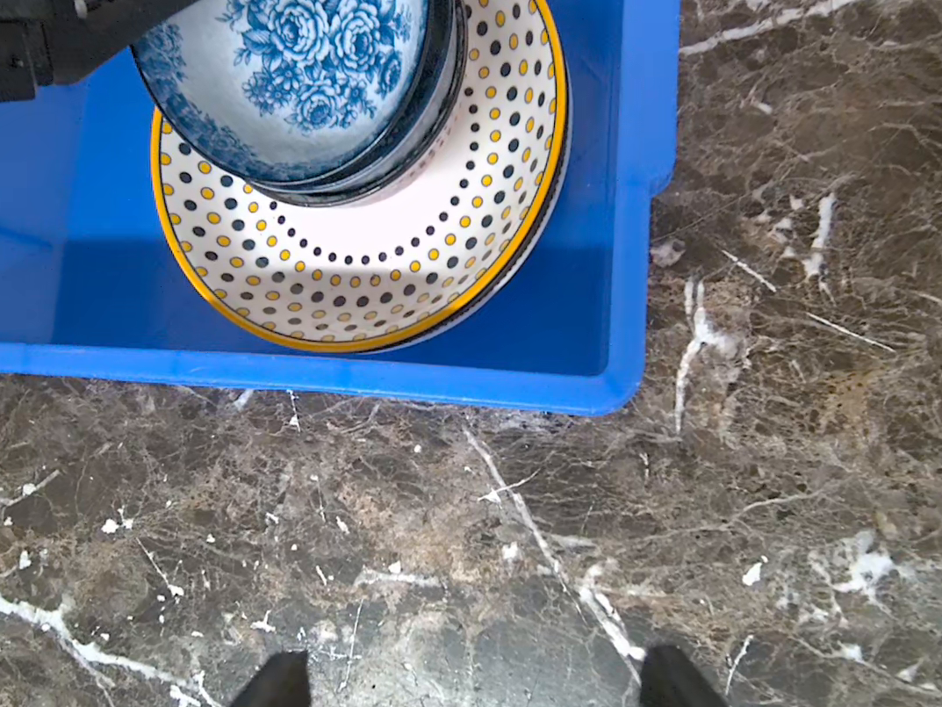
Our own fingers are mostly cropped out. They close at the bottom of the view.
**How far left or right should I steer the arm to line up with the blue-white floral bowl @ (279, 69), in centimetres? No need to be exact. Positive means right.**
-8

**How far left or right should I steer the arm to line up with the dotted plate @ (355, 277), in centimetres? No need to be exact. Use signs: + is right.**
-6

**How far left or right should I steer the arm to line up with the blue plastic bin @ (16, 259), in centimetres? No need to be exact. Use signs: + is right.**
-26

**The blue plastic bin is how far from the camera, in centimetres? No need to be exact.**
34

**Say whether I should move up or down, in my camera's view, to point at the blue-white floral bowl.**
up

